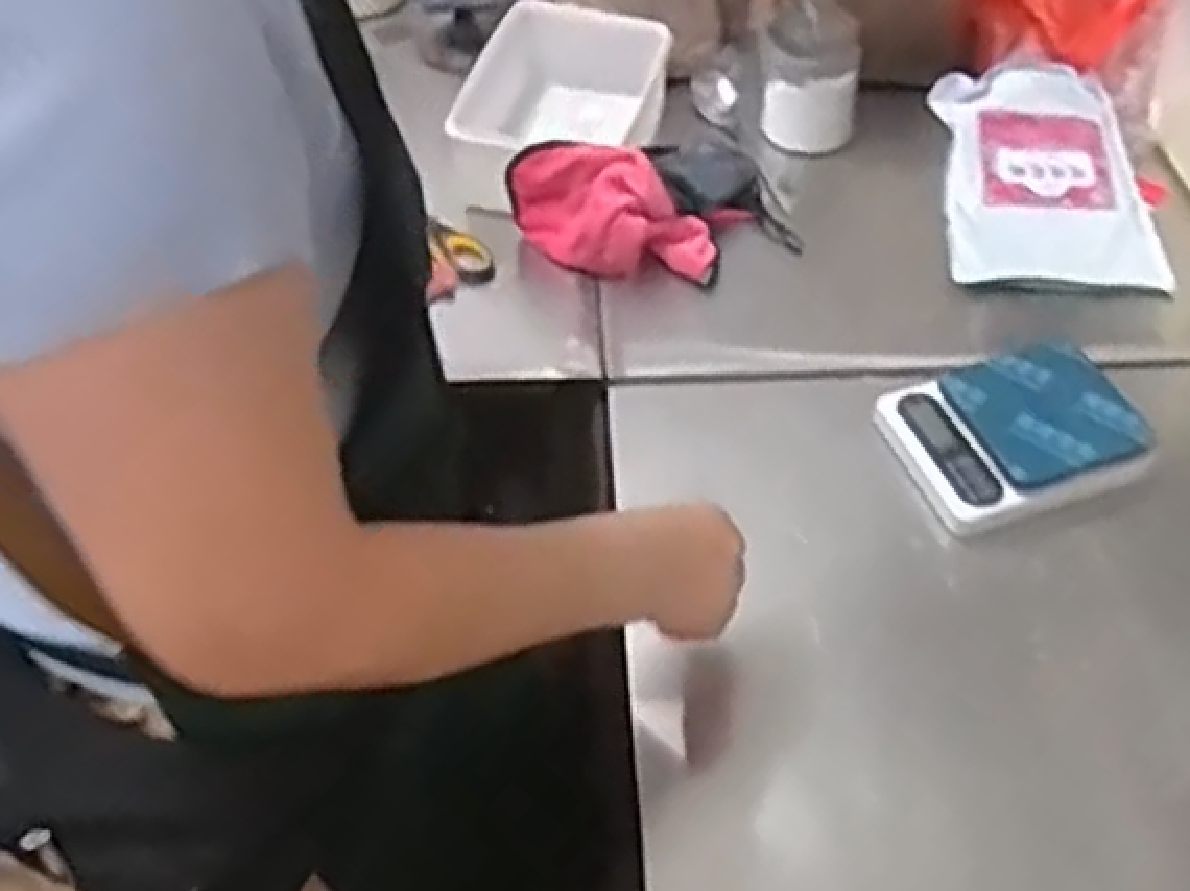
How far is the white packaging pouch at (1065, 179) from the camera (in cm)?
108.9
